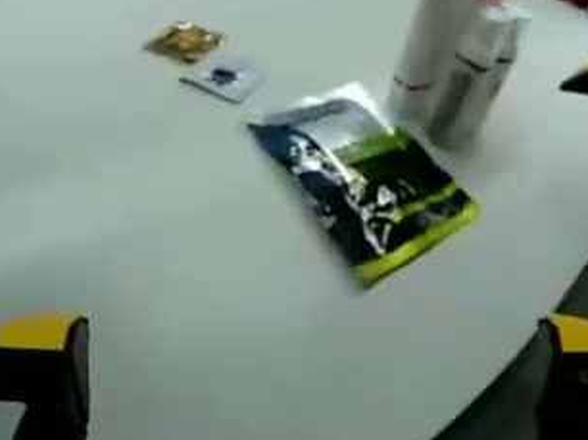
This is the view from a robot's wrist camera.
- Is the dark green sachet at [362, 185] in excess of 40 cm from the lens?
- no
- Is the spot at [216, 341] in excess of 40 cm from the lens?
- no
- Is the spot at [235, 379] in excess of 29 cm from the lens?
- no
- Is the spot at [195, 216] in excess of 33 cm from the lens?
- no
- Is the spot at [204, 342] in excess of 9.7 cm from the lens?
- yes
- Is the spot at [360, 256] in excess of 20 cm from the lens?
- yes
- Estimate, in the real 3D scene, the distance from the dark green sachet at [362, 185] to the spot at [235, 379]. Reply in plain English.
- Looks like 15.5 cm.
